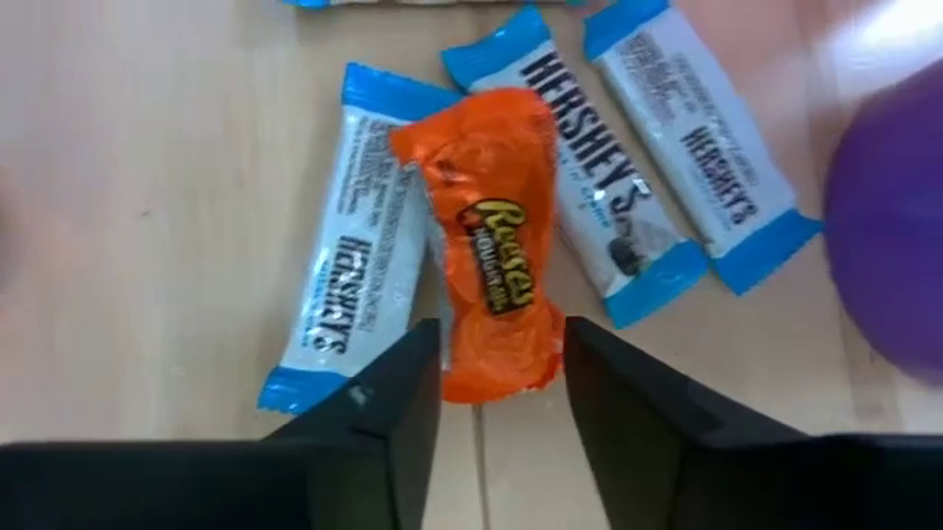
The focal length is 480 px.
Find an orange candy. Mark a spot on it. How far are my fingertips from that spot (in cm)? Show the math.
Where the fingertips would meet: pixel (514, 345), depth ≈ 10.9 cm
Orange candy: pixel (479, 146), depth ≈ 12.0 cm
Ahead = object depth − fingertip depth = 12.0 − 10.9 = 1.1 cm
Right of the fingertips ≈ -0.8 cm
Down from the fingertips ≈ -4.8 cm
Straight-line distance = √(ahead² + right² + down²) = √(1.1² + (-0.8)² + (-4.8)²) = 5.0 cm
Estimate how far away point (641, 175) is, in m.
0.144
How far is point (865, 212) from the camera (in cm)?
13.8
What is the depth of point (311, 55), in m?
0.141
